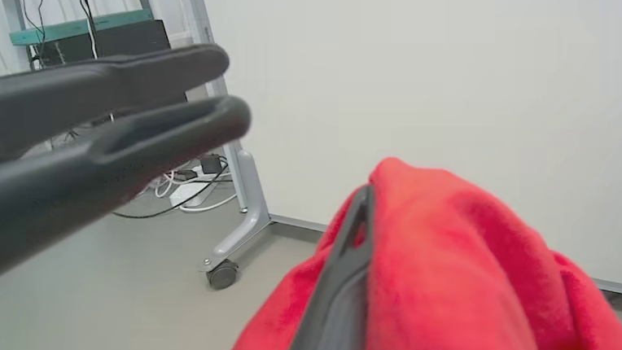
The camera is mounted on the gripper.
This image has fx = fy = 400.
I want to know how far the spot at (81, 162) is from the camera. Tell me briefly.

Close to 7.7 centimetres.

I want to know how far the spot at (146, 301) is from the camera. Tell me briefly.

Close to 91.7 centimetres.

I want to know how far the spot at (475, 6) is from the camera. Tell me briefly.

Close to 52.0 centimetres.

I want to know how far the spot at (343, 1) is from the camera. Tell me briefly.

Close to 63.4 centimetres.

